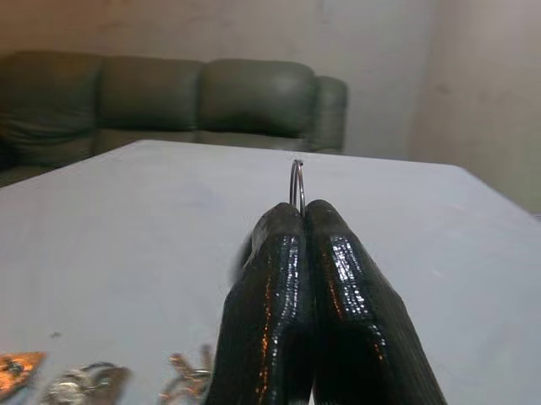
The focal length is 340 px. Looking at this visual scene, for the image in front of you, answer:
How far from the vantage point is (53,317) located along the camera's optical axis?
22.8 cm

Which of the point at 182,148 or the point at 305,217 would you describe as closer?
the point at 305,217

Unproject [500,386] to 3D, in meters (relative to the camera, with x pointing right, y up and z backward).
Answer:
(0.127, -0.105, -0.190)

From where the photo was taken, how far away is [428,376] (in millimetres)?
58

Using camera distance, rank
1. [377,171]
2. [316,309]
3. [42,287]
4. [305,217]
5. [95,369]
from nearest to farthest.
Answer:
[316,309] → [305,217] → [95,369] → [42,287] → [377,171]

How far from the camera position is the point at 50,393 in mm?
170

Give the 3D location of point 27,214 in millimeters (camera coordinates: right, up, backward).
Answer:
(-269, -22, -383)

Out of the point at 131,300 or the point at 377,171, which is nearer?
the point at 131,300

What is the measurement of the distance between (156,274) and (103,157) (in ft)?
1.731

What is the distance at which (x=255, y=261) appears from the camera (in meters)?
0.068

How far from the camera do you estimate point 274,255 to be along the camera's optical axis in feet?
0.218

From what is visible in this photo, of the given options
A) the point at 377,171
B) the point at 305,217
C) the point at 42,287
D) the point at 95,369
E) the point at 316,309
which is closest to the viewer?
the point at 316,309

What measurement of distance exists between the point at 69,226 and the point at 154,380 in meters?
0.243

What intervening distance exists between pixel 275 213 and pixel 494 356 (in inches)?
8.13

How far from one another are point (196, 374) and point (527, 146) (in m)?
1.016

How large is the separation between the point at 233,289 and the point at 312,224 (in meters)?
0.024

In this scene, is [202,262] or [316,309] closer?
[316,309]

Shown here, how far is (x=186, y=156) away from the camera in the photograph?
30.32 inches

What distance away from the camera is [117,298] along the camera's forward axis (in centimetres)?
25.1

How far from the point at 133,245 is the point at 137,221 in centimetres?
6.1

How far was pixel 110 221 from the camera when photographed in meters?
0.382

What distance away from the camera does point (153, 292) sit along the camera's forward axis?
26.0 centimetres

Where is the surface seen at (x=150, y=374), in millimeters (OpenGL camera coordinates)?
(-65, -97, -186)
